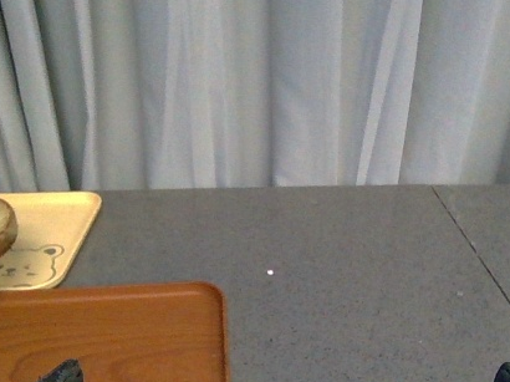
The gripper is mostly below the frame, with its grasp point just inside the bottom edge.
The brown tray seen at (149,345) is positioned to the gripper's left.
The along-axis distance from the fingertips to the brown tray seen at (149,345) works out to 276 mm.
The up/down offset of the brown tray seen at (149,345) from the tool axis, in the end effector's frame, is 219 mm down.
